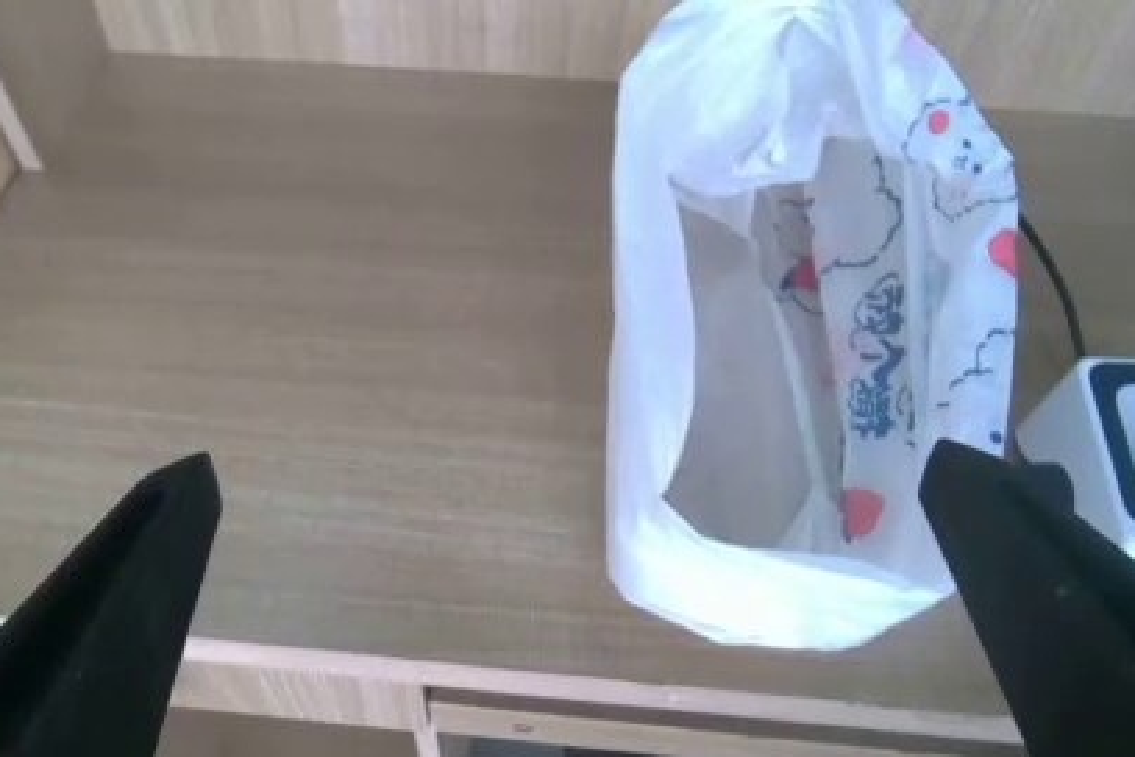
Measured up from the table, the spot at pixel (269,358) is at 0.0 inches.
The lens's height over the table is 15.6 inches.
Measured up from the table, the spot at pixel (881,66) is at 5.2 inches.
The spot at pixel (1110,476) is 2.2 inches above the table.
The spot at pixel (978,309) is 4.1 inches above the table.
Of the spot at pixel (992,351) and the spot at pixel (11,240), the spot at pixel (11,240) is lower.
